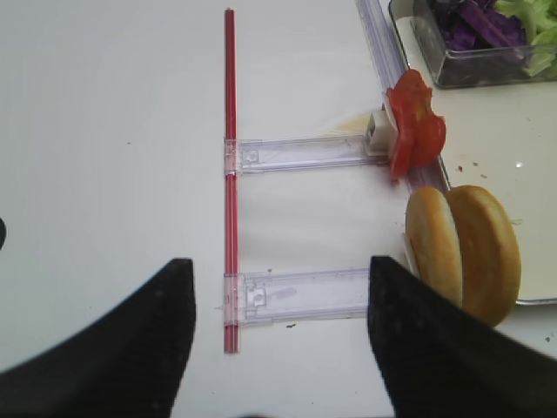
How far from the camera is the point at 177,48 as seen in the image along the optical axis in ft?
1.612

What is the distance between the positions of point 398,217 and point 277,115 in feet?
0.518

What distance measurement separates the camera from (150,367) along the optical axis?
0.083 meters

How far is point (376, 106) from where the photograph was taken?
43.4cm

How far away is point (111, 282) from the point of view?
342 mm

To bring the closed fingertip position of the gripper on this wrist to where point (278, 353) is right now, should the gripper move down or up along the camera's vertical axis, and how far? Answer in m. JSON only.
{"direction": "down", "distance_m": 0.092}

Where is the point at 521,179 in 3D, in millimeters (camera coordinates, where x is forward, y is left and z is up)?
(381, -214, 8)

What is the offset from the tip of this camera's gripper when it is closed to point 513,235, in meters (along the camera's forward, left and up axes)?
(0.129, -0.135, 0.001)

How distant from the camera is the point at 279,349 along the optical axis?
1.021 ft

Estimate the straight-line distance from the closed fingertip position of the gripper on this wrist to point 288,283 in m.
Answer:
0.221

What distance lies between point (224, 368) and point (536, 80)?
41.0 centimetres

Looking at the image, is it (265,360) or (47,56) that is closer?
(265,360)

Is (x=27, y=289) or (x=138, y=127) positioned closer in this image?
(x=27, y=289)

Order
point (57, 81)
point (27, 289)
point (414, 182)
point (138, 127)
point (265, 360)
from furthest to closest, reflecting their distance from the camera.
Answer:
1. point (57, 81)
2. point (138, 127)
3. point (414, 182)
4. point (27, 289)
5. point (265, 360)

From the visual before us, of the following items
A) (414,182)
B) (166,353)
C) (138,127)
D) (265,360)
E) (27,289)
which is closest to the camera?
(166,353)

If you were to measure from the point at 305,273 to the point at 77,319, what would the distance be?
0.178 metres

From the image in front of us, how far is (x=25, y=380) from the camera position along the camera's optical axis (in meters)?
0.062

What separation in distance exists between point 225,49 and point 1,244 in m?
0.297

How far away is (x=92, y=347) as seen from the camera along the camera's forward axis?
0.073m

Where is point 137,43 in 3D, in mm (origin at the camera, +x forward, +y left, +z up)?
(497, 164, 167)

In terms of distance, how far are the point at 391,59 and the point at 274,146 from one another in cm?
17.3

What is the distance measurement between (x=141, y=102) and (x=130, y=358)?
1.345 ft

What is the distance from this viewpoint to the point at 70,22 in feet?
1.712

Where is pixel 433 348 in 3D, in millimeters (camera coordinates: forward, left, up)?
(76, -27, -28)

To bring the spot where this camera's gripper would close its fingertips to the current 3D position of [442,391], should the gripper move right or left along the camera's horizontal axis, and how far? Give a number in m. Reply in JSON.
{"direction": "right", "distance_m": 0.026}

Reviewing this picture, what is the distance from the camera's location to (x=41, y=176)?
1.310 feet

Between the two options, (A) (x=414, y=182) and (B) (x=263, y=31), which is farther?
(B) (x=263, y=31)
